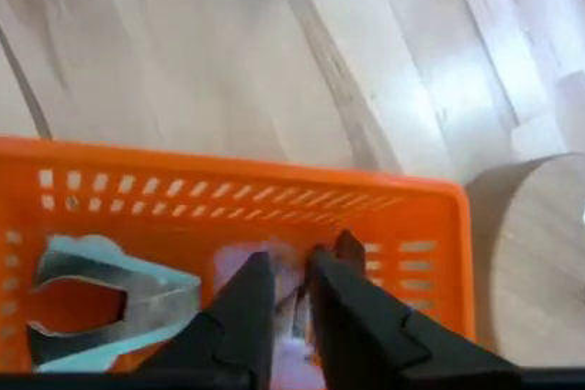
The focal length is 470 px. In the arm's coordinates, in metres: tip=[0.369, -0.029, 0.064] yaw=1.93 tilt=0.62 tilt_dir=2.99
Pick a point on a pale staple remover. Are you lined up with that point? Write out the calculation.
Pale staple remover: at (154, 311)
Spot straight below the gripper: (218, 279)
Gap right in the picture ~ -0.026 m
Gap up in the picture ~ -0.010 m
Picture right, in the arm's axes = (cos(yaw), sin(yaw)) = (cos(1.93), sin(1.93)) = (-0.352, 0.936)
Picture up, in the arm's axes = (-sin(yaw), cos(yaw)) = (-0.936, -0.352)
Move = gap right * picture right + gap up * picture up = -0.026 * (-0.352, 0.936) + (-0.010) * (-0.936, -0.352) = (0.019, -0.021) m
New position = tip + move = (0.369, -0.029) + (0.019, -0.021) = (0.388, -0.050) m
Length of the move = sqrt(0.019**2 + (-0.021)**2) = 0.028 m
Lined up (within 0.02 m)? 0.028 >= 0.02, so no
